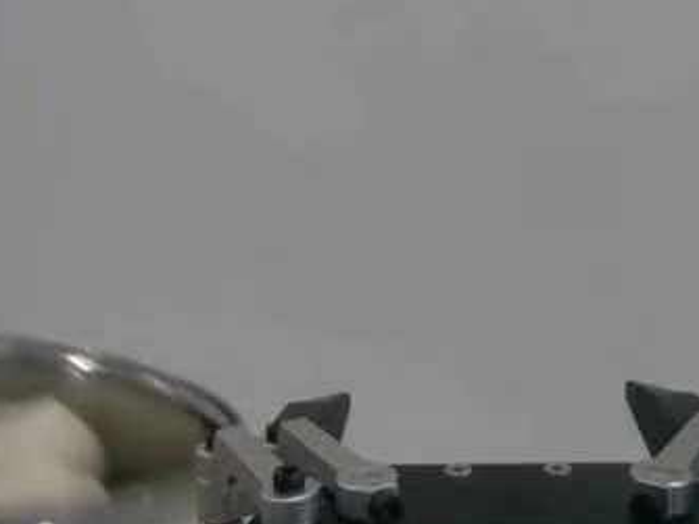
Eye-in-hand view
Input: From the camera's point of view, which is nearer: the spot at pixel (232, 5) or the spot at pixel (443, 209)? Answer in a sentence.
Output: The spot at pixel (443, 209) is nearer.
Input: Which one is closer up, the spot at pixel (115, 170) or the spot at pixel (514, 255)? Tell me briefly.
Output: Going with the spot at pixel (514, 255).
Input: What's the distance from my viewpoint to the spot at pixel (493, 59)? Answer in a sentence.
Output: The spot at pixel (493, 59) sits about 59.8 cm away.
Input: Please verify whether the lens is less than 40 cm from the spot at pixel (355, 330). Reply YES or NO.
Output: NO
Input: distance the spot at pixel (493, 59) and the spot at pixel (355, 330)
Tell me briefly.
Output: Somewhere around 27.1 cm.
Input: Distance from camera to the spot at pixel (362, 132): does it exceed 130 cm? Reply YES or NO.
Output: NO
